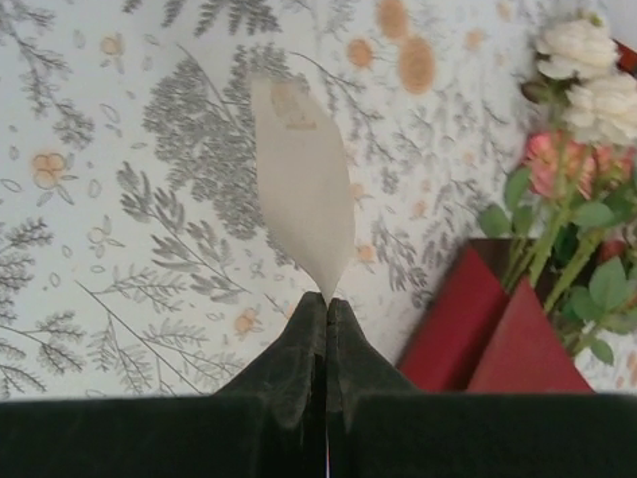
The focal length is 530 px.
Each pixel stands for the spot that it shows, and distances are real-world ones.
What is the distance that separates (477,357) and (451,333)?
0.026 metres

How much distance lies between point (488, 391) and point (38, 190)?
31.6 centimetres

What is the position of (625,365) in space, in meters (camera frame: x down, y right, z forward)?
(0.179, 0.434, 0.737)

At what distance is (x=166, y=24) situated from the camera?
0.273 metres

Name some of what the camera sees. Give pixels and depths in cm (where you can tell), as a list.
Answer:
- ribbon (300, 185)
- floral tablecloth (58, 252): 26.2 cm

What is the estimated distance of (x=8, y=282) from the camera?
0.824 feet

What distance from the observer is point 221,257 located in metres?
0.318

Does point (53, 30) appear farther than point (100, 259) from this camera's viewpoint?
No

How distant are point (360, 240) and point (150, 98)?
0.177 metres

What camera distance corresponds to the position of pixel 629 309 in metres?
0.562

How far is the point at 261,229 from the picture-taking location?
13.04 inches

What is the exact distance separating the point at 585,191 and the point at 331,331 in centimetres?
43.6

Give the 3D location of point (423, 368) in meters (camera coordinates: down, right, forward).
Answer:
(0.100, 0.081, 0.405)

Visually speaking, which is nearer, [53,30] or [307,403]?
[307,403]

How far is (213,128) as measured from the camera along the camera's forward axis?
29.9 cm

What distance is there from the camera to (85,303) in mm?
275

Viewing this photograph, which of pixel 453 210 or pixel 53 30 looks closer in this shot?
pixel 53 30

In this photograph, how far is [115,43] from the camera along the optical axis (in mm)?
260
